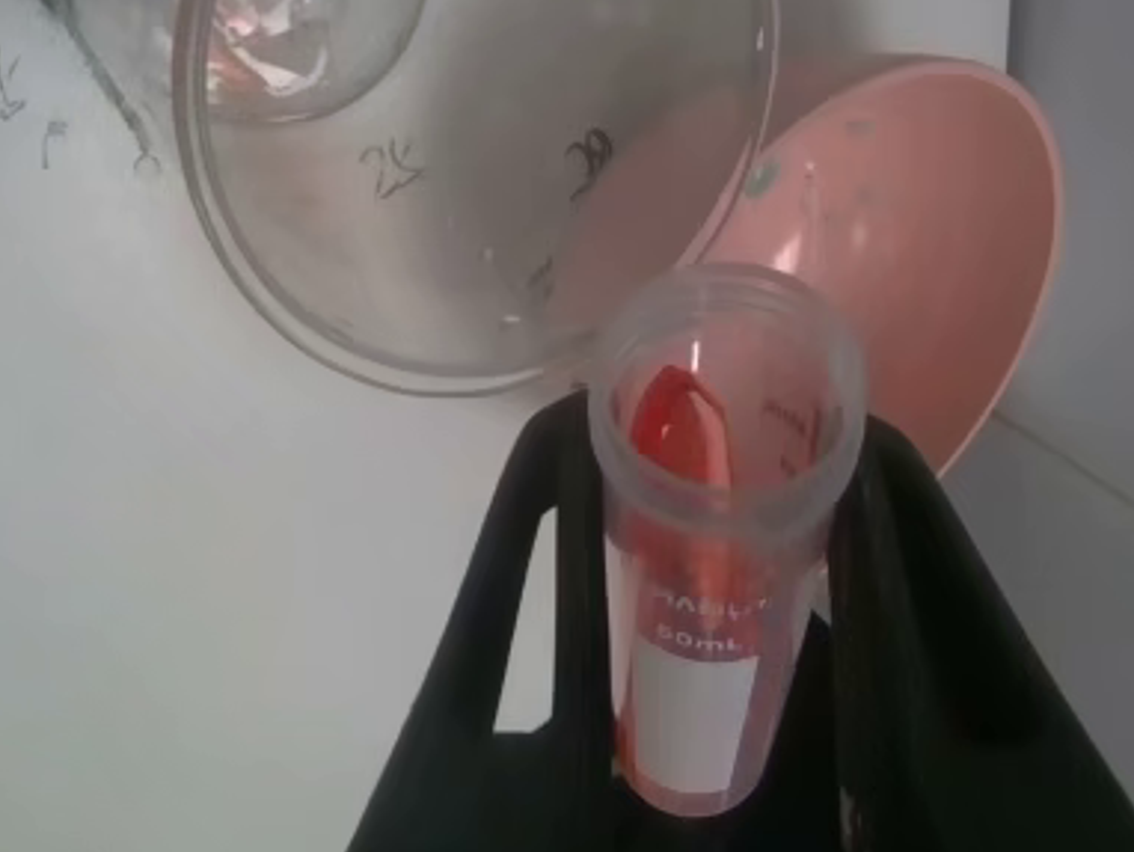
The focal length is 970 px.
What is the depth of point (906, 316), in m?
0.300
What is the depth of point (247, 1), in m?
0.186
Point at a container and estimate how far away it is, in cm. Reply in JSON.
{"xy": [467, 215], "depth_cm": 24.1}
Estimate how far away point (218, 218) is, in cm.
20.7
